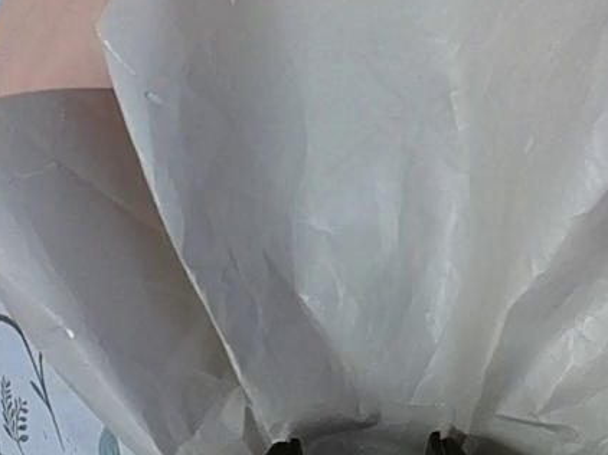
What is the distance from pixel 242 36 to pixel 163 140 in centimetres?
3.1

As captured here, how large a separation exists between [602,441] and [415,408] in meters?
0.038

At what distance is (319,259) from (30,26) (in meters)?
0.168

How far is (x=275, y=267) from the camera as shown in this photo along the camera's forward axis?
0.105 meters

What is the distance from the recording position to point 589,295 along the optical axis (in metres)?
0.080

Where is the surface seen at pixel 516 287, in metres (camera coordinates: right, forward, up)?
(0.040, 0.086, -0.012)

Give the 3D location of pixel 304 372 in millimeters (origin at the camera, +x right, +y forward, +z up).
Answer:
(0, 100, -30)

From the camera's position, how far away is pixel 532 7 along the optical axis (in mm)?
89

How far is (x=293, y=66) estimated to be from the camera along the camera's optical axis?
11.0 cm

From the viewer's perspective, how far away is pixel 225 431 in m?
0.103

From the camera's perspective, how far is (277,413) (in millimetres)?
99

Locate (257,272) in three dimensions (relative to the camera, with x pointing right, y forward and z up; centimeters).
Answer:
(-1.0, 10.5, -1.0)

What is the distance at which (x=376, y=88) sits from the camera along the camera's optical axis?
102 mm

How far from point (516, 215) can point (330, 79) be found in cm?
5.0

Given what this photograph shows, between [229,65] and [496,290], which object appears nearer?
[496,290]

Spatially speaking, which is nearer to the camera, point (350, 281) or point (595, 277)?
point (595, 277)

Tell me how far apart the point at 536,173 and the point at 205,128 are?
0.071 metres

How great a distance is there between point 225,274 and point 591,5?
0.322 ft

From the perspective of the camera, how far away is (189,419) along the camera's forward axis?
10.2 centimetres

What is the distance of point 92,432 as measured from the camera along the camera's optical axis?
135 millimetres
